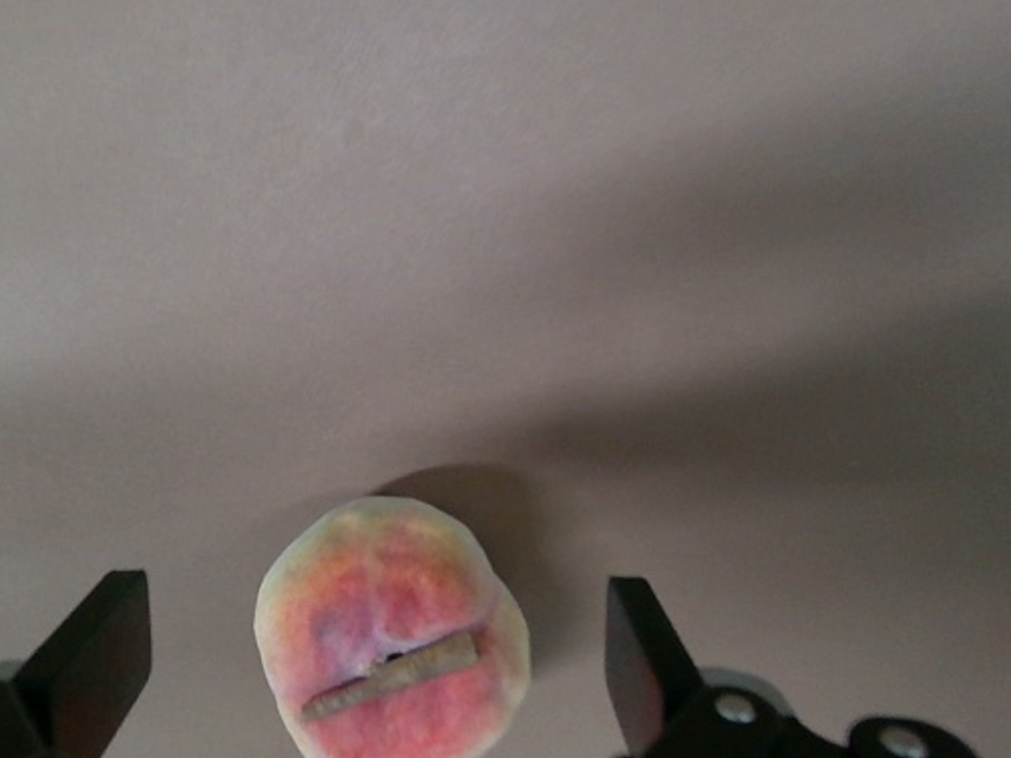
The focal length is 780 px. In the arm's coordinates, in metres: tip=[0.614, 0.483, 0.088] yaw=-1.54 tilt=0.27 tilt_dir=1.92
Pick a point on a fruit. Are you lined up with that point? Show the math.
Fruit: at (386, 598)
Where the gripper would land: (469, 442)
Gap right in the image: about -0.010 m
Gap up in the image: about -0.020 m
Image right, in the arm's axes = (cos(yaw), sin(yaw)) = (cos(-1.54), sin(-1.54)) = (0.031, -1.000)
Image up, in the arm's axes = (-sin(yaw), cos(yaw)) = (1.000, 0.031)
Move = gap right * image right + gap up * image up = -0.010 * (0.031, -1.000) + (-0.020) * (1.000, 0.031) = (-0.020, 0.009) m
Goal = tip + move = (0.614, 0.483) + (-0.020, 0.009) = (0.594, 0.492) m
Distance to move = sqrt((-0.020)^2 + 0.009^2) = 0.022 m
Lined up (within 0.02 m)? 0.022 >= 0.02, so no
